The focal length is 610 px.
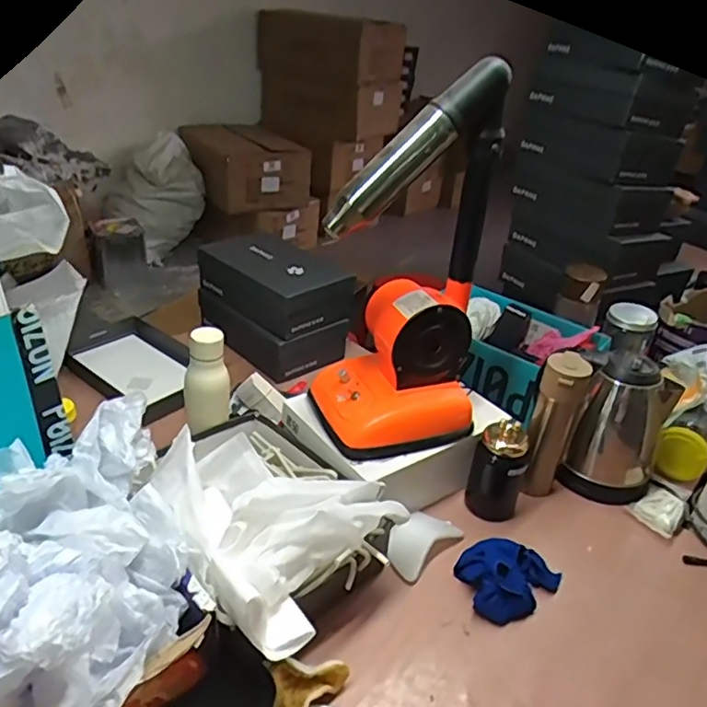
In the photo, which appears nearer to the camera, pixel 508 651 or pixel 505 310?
pixel 508 651

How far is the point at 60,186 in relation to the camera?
8.430 feet

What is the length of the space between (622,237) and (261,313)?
29.74 inches

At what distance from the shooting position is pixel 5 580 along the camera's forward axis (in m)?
0.501

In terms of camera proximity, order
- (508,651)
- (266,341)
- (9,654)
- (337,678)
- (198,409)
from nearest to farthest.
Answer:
(9,654)
(337,678)
(508,651)
(198,409)
(266,341)

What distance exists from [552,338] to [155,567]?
34.97 inches

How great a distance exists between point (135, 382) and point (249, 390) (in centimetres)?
26.2

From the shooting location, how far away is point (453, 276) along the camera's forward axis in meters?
0.850

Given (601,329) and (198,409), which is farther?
(601,329)

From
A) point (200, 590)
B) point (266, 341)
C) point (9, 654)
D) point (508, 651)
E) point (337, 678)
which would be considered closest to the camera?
point (9, 654)

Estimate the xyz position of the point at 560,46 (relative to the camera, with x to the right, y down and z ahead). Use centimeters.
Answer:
(36.1, -53.6, 106.9)

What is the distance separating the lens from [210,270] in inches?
48.82

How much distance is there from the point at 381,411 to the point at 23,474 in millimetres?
441

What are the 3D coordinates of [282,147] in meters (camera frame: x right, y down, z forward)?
(-0.328, -0.944, 2.812)

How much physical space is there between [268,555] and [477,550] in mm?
317

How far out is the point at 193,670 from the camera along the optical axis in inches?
23.66

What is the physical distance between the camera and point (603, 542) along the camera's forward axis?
908 mm

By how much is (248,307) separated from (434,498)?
0.512 meters

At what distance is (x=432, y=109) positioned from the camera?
707mm

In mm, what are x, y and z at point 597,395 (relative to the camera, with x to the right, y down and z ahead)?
(383, 66, 959)

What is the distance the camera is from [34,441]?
693mm

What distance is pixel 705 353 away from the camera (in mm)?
1107

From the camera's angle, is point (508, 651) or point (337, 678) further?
point (508, 651)
